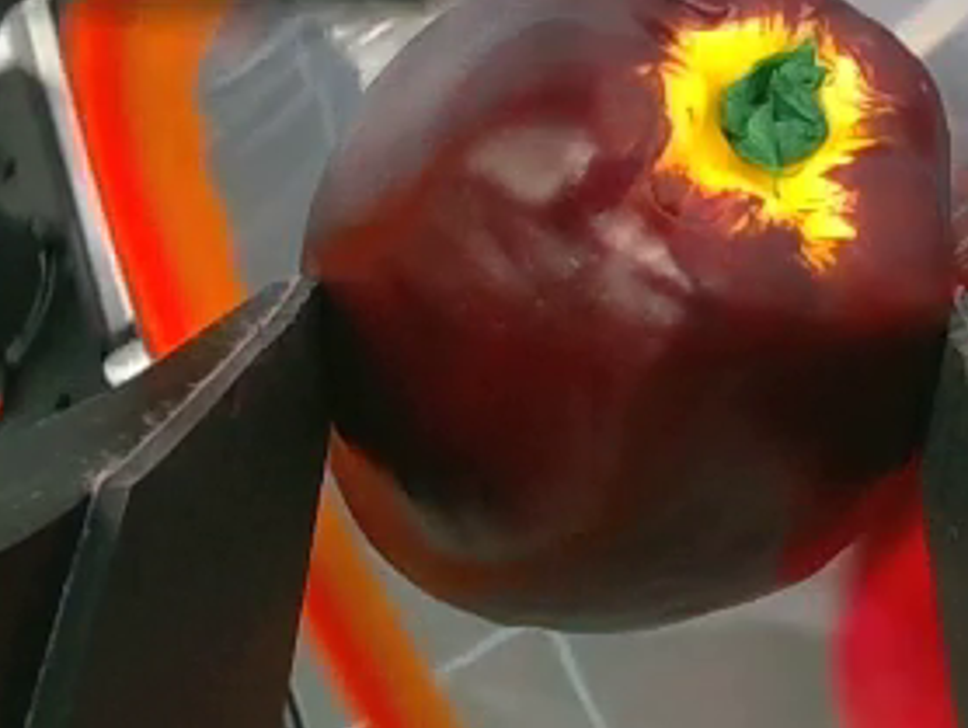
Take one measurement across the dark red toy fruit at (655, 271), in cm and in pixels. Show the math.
Real span ≈ 6.2 cm
Opposite edges: (325, 317), (953, 230)
Apparent span = sqrt((953 - 325)^2 + (317 - 230)^2) = 634 px
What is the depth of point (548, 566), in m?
0.13
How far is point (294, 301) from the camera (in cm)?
13.6
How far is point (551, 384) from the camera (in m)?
0.12
